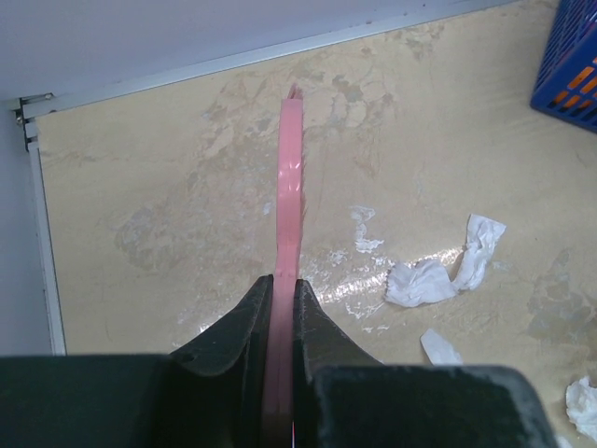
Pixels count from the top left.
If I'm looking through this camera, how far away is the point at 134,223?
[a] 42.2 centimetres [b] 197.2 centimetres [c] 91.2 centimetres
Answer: [a]
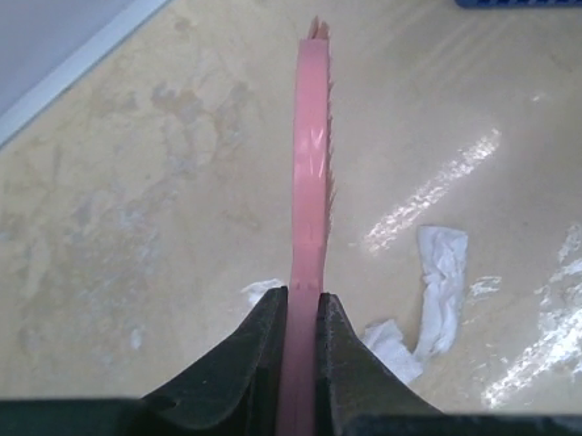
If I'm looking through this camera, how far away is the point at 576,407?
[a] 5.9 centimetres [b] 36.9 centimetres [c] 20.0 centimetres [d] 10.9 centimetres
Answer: [b]
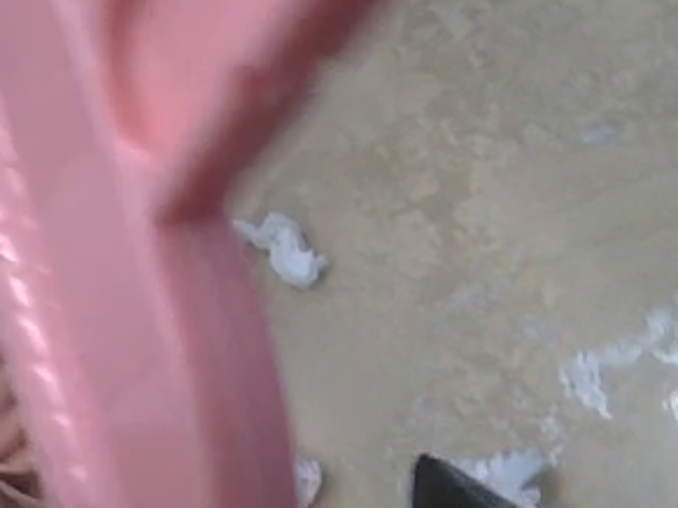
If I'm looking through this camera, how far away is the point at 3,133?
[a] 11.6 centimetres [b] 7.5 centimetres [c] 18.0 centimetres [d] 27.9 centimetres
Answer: [a]
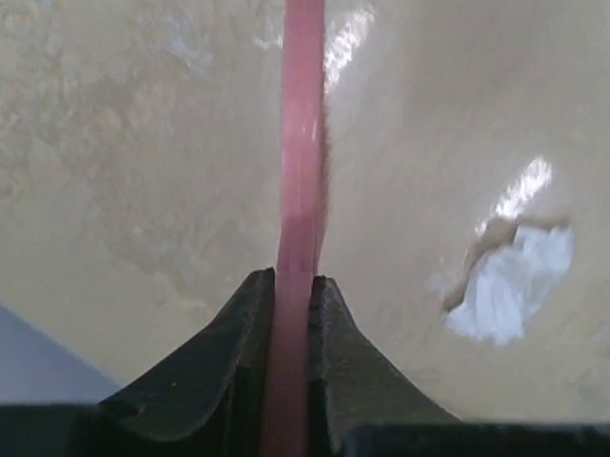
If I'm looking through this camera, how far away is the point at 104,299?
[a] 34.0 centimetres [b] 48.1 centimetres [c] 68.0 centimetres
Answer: [b]
